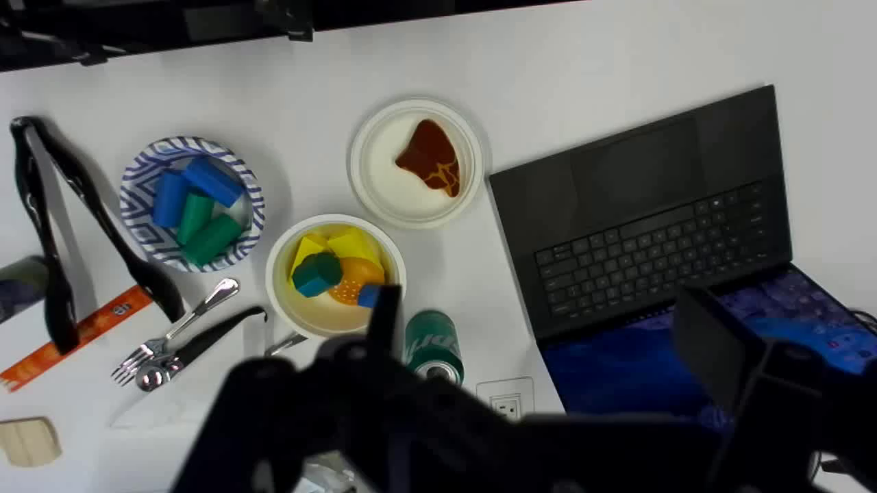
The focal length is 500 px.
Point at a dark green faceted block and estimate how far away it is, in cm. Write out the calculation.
Location: (316, 274)
Opposite edges: (294, 285), (339, 261)
Size in the image = sqrt((339 - 294)^2 + (285 - 261)^2) = 51 px
Physical size: about 5.6 cm
Depth = focal length * physical size / size in the image = 500 * 5.6 / 51 = 54.9 cm
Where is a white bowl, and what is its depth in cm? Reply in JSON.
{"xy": [294, 315], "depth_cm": 58.5}
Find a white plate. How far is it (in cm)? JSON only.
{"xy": [384, 181], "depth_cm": 59.3}
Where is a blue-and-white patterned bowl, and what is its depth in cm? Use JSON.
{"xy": [140, 164], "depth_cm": 52.6}
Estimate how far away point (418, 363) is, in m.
0.542
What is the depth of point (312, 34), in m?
0.500
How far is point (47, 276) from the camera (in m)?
0.577
